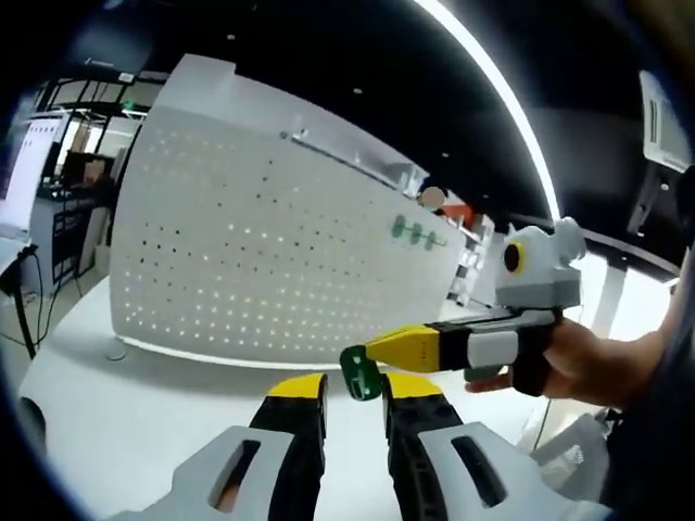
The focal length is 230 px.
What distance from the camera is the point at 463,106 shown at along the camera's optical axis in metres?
1.883

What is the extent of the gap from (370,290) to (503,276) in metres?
0.292

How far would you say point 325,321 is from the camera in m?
0.409

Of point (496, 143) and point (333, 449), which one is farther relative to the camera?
point (496, 143)

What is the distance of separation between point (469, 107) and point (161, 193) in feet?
9.173

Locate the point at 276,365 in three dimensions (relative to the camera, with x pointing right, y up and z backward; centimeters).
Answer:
(-13.7, -18.3, -38.1)

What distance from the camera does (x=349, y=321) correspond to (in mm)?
436

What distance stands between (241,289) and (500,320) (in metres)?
0.326

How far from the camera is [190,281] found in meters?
0.276

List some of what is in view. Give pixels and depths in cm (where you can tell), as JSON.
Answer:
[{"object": "small green hook", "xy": [361, 371], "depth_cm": 13.9}, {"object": "white table", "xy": [119, 401]}, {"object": "white perforated mounting plate", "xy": [261, 261], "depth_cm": 32.3}]

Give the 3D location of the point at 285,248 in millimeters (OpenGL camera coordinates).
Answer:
(-99, 27, -337)

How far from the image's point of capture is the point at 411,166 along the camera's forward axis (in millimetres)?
2871

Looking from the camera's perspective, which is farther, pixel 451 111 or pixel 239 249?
pixel 451 111

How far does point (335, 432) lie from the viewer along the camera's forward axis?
27.2 centimetres

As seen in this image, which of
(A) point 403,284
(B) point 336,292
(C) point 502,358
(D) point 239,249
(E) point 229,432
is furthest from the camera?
(A) point 403,284

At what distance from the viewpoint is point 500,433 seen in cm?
30.7

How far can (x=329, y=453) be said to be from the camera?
0.752 feet

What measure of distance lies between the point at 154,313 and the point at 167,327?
0.031 metres
